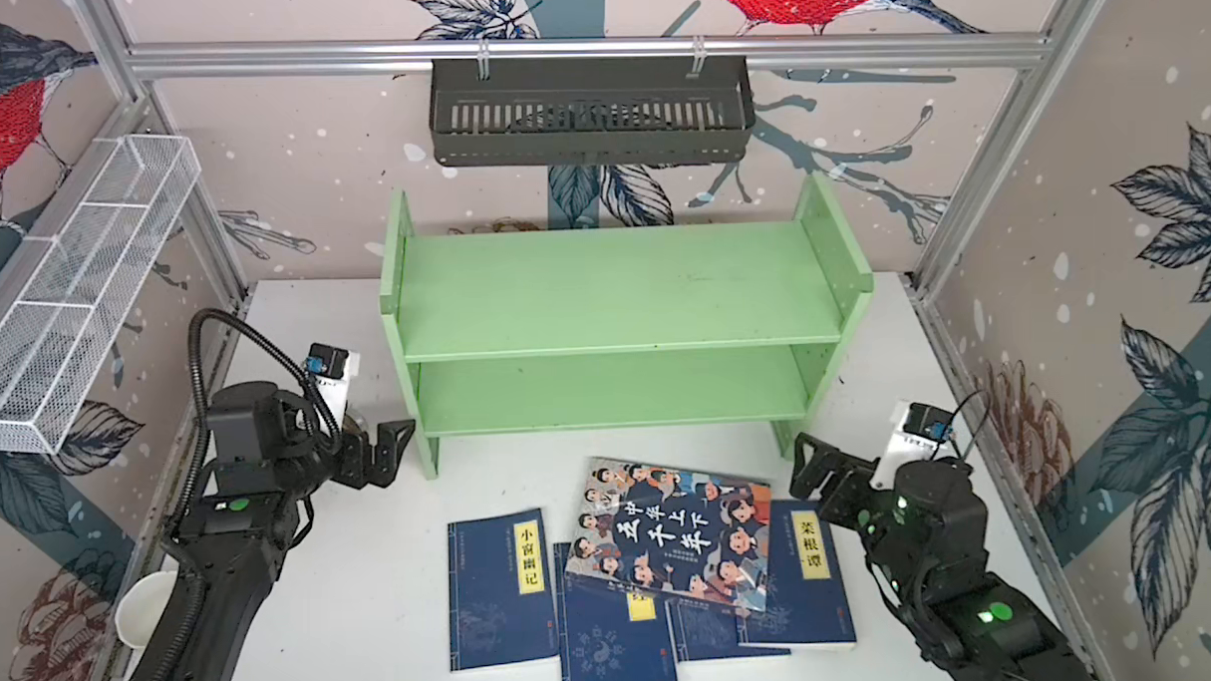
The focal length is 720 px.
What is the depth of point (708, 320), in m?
0.803
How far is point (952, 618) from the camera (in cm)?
55.9
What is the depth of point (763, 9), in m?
0.933
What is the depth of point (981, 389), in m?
1.126
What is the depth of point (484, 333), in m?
0.799
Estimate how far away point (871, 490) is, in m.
0.695
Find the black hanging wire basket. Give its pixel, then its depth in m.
(605, 111), 1.074 m
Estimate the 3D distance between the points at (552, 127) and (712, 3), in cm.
27.1
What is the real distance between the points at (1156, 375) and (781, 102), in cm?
55.3
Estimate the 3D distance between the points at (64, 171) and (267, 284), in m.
0.395
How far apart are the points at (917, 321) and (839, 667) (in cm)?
60.4
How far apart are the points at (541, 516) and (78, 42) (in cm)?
81.6
